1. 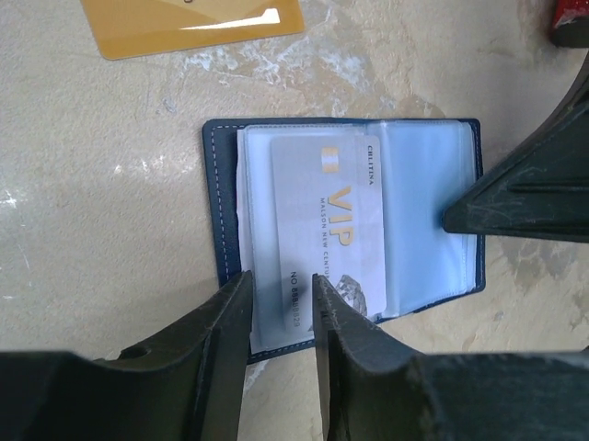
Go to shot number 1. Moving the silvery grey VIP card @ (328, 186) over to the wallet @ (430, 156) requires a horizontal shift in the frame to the right.
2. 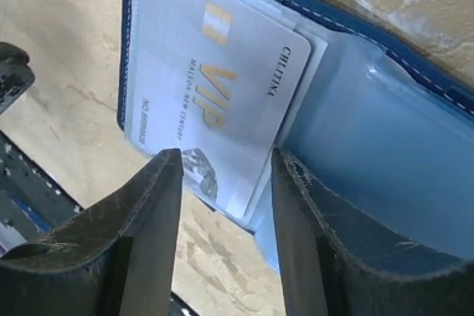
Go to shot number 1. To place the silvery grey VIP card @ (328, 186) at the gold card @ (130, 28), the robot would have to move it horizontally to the left in the image.
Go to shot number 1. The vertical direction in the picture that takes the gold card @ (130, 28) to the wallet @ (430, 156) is down.
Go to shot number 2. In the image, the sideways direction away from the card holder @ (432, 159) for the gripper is left.
